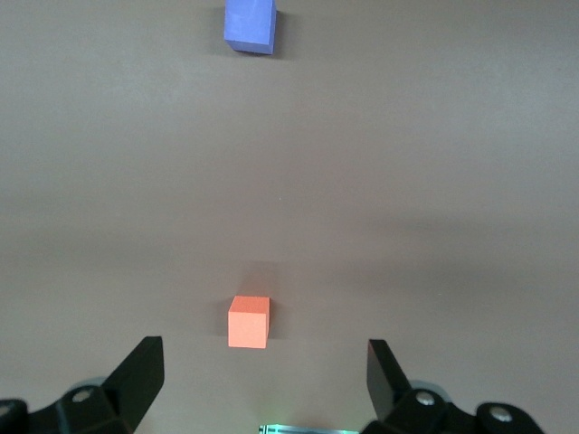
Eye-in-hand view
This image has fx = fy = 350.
Operator: Based on the image, is the orange block at (x=249, y=322) less than 0.1m across?
1. Yes
2. No
Robot: 1
Operator: Assuming the purple block at (x=249, y=24) stays put, should the orange block at (x=249, y=322) be carried down or up in the picture to reach it?
1. down
2. up
Robot: 2
